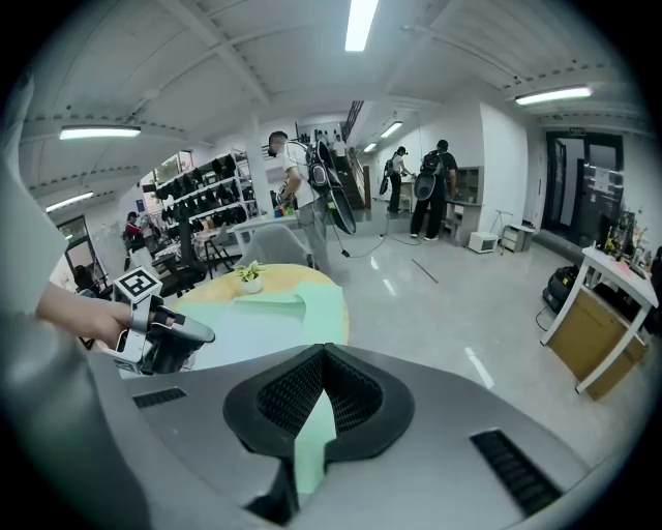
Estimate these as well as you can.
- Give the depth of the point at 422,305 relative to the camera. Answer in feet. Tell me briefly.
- Looks like 4.1 ft.
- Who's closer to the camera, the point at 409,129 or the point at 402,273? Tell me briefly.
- The point at 402,273.
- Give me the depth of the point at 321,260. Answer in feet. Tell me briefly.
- Depth: 5.0 ft.
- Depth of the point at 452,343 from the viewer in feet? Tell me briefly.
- That's 2.9 ft.
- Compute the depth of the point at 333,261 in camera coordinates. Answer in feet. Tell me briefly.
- That's 7.3 ft.
